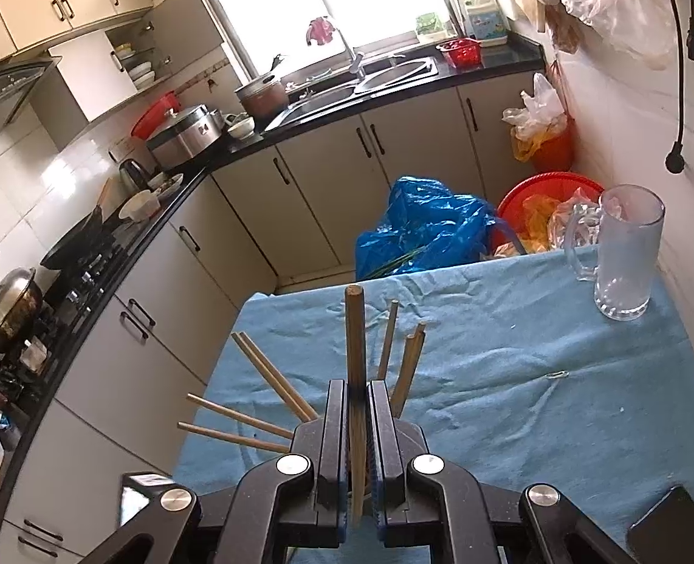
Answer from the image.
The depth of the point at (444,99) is 1193 millimeters.
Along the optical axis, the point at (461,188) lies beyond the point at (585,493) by 1165 millimeters.
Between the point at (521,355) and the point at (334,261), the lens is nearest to the point at (521,355).
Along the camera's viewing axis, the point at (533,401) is 362 millimeters out.
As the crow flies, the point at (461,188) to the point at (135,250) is 1257 millimeters.
